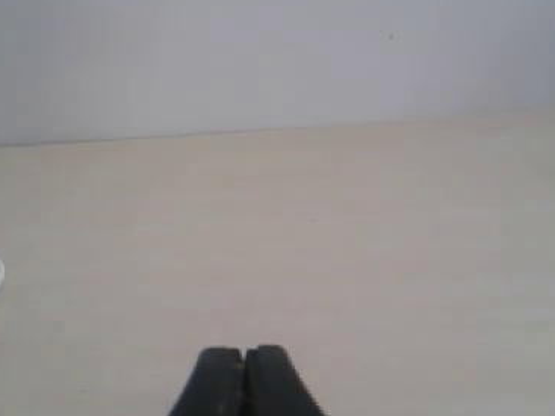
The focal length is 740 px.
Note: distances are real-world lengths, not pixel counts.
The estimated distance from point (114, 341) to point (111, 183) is 20 centimetres.
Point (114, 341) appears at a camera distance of 43 centimetres.
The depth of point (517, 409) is 38 centimetres.
